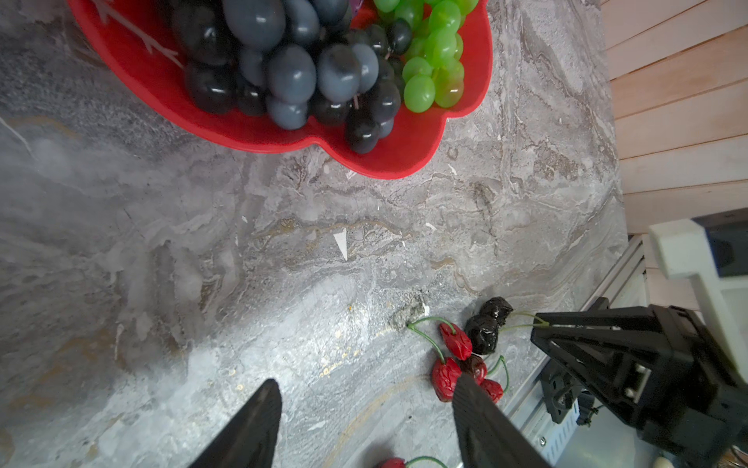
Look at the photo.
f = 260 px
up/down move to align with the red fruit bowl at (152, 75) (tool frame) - up by 9.5 cm
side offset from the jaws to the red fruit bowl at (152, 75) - left by 7.3 cm
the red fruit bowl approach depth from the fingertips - 4.6 cm
